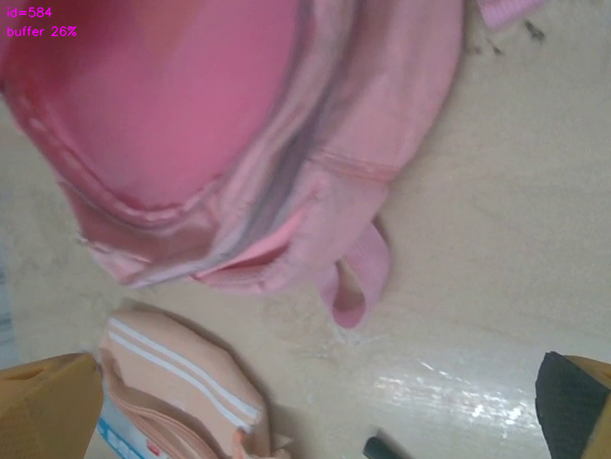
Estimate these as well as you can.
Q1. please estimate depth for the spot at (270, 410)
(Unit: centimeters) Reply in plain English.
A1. The camera is separated from the spot at (270, 410) by 33.0 centimeters.

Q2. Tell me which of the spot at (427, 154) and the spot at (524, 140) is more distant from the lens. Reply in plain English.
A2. Of the two, the spot at (427, 154) and the spot at (524, 140), the farther is the spot at (427, 154).

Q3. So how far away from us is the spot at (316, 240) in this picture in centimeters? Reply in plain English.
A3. The estimated depth of the spot at (316, 240) from the camera is 21.1 centimeters.

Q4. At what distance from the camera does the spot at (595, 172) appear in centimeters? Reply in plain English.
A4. The distance between the lens and the spot at (595, 172) is 18.0 centimeters.

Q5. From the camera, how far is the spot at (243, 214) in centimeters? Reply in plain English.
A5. The picture puts the spot at (243, 214) at a depth of 20.7 centimeters.

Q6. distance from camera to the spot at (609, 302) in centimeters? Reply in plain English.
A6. The z-distance from the camera to the spot at (609, 302) is 18.4 centimeters.

